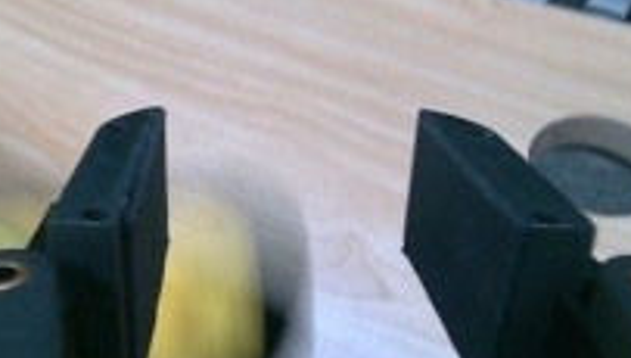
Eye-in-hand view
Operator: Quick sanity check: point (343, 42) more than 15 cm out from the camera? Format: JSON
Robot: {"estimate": true}
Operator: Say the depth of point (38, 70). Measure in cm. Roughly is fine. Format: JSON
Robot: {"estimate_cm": 33}
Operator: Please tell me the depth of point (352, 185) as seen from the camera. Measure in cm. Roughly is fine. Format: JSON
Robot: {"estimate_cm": 27}
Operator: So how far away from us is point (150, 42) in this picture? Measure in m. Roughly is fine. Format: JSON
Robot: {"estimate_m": 0.34}
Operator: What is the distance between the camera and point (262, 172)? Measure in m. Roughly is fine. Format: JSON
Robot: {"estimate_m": 0.28}
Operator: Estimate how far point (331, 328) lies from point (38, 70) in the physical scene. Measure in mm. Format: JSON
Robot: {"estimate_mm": 202}
